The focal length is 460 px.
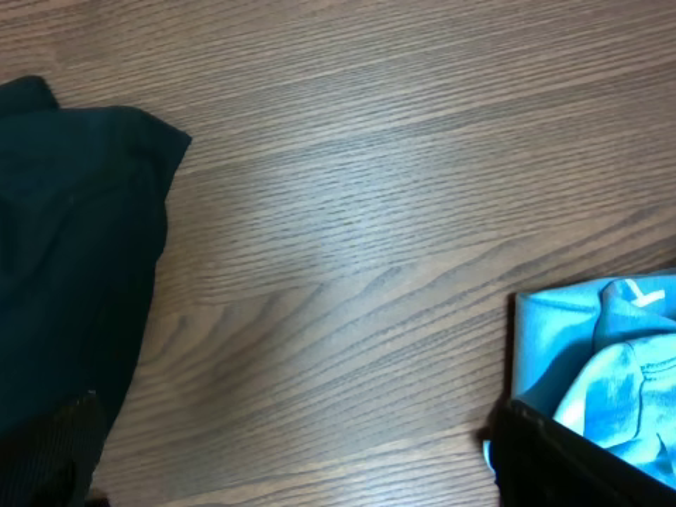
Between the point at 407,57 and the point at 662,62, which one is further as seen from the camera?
the point at 662,62

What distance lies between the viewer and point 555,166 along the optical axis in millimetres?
326

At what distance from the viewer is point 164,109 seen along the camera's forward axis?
286mm

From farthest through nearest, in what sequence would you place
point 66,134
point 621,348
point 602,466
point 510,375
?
1. point 510,375
2. point 621,348
3. point 66,134
4. point 602,466

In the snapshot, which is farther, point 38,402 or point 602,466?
point 38,402

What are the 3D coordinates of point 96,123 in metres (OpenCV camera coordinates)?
(-0.149, -0.081, 0.270)

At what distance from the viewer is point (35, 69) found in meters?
0.27

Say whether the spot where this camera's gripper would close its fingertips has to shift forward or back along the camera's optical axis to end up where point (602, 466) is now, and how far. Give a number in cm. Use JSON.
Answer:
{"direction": "back", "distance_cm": 2.6}

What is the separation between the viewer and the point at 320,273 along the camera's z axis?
0.31m

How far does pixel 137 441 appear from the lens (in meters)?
0.29

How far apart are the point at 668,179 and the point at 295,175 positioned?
0.26 meters

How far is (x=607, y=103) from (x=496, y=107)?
79 mm

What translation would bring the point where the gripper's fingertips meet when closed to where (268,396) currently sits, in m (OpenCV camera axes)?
(-0.038, 0.062, 0.210)

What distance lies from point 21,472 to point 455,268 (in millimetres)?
285

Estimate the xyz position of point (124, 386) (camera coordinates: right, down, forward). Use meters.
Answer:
(-0.139, 0.087, 0.286)

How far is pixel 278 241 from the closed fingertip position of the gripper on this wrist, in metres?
0.21

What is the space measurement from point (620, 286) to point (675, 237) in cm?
6.5

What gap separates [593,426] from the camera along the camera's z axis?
30.8 centimetres

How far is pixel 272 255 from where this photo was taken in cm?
30.1

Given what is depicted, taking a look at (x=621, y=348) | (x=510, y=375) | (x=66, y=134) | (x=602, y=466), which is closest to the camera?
(x=602, y=466)

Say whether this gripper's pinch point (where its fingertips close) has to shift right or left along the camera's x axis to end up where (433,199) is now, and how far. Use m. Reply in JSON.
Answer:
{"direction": "right", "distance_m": 0.072}

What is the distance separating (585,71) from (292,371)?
0.937 ft

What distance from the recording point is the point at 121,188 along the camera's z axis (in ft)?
0.90

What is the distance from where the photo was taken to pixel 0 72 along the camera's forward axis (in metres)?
0.27

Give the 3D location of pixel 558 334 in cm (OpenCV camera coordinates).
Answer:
(14.4, 5.3, 31.3)

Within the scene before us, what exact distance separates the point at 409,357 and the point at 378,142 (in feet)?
0.48

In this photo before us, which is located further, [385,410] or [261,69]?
[385,410]
